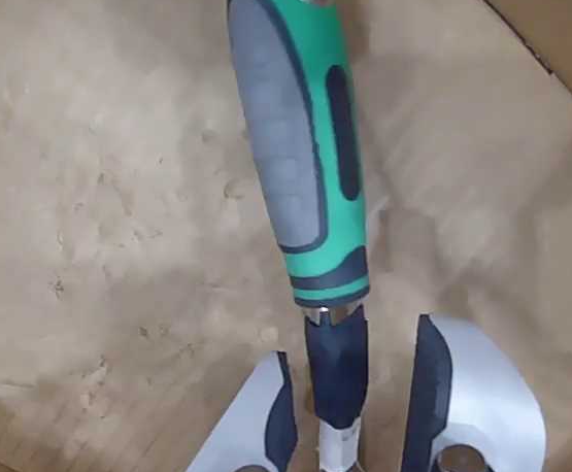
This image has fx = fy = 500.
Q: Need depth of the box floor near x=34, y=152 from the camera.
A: 16.6 centimetres
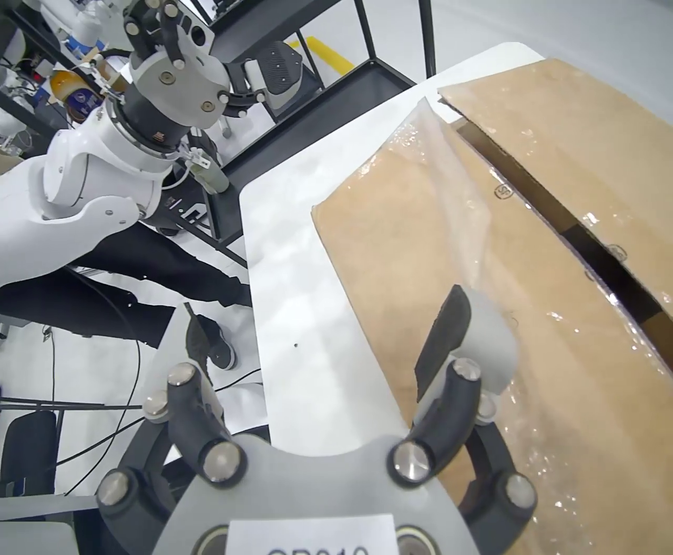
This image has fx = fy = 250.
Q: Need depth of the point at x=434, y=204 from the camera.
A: 16.5 centimetres
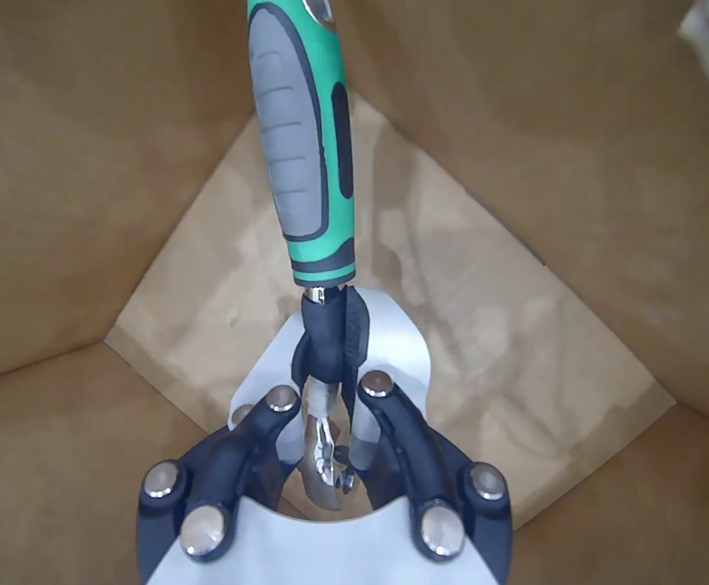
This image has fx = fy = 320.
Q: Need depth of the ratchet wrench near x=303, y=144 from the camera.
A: 8.0 centimetres
